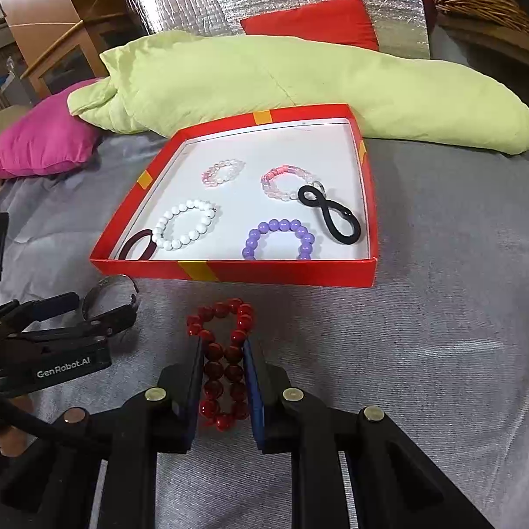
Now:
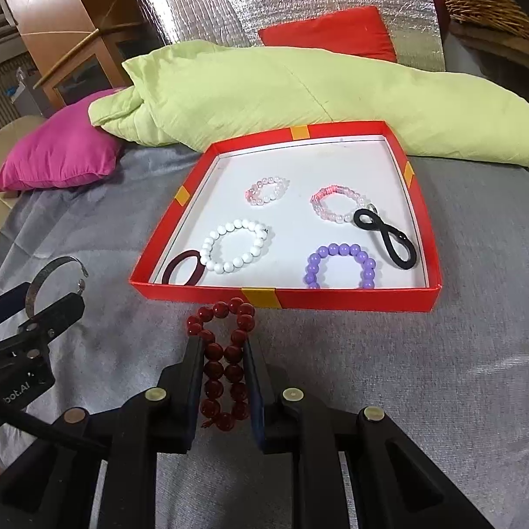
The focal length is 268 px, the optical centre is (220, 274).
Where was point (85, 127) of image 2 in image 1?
[65, 116]
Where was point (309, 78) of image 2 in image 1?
[273, 64]
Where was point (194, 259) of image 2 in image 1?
[148, 237]
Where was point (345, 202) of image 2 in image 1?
[294, 181]
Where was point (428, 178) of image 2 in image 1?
[391, 160]
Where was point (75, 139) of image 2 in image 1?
[55, 128]
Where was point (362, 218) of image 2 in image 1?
[306, 195]
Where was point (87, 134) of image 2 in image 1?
[66, 123]
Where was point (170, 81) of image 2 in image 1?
[141, 71]
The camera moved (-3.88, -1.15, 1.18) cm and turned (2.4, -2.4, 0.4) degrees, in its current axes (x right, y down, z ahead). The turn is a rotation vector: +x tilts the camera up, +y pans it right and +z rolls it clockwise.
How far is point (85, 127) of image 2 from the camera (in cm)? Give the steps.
In image 1: (65, 116)
Lens distortion: too large to triangulate
Depth ≈ 47.4 cm
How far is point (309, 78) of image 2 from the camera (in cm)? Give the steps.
In image 1: (273, 64)
Lens distortion: too large to triangulate
Depth ≈ 27.6 cm
